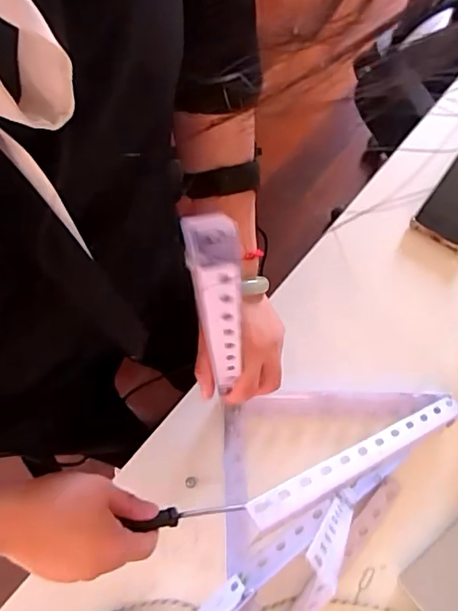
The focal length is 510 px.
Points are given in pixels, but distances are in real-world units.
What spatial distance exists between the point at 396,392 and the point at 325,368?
84mm

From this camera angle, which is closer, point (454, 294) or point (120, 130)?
point (120, 130)

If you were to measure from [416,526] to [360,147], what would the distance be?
4.173 ft

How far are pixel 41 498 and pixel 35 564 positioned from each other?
1.79 inches

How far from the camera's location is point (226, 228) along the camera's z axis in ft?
1.048

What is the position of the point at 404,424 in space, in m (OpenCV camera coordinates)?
(0.174, 0.119, 0.489)

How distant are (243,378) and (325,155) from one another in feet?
4.135

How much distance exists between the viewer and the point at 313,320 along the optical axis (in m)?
0.587

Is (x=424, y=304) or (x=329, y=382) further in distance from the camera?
(x=424, y=304)

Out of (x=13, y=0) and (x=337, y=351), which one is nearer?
(x=13, y=0)

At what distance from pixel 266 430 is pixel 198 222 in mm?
309

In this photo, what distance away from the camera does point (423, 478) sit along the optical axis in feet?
1.743

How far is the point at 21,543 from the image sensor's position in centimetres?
33.6

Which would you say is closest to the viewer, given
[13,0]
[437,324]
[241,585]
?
[13,0]

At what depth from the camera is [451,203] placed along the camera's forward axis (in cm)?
66.0

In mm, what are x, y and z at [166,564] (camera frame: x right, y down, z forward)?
(-66, 271, 504)

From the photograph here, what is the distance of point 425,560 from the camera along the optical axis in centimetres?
49.1

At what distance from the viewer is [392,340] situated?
0.597m

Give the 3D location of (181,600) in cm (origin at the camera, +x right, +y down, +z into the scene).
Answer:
(-4.8, 30.0, 48.6)

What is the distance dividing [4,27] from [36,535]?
0.306 m

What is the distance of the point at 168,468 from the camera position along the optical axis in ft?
1.770

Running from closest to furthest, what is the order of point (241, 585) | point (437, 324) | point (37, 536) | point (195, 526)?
point (37, 536) → point (241, 585) → point (195, 526) → point (437, 324)

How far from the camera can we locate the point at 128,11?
0.230m
